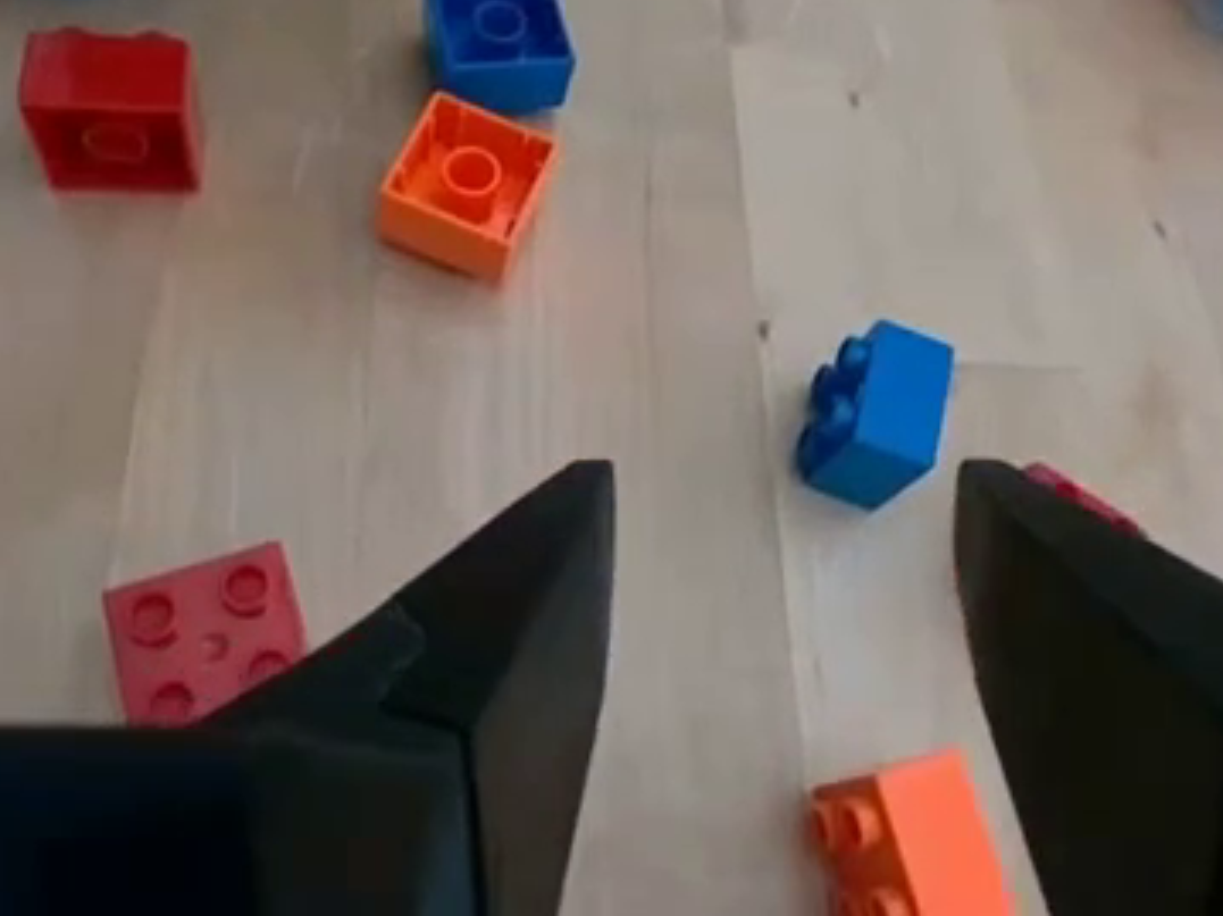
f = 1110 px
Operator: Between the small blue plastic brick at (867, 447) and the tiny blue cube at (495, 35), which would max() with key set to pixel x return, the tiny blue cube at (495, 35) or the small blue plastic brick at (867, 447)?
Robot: The small blue plastic brick
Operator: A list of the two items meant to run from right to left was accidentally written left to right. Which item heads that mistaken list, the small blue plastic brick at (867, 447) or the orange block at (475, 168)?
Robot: The orange block
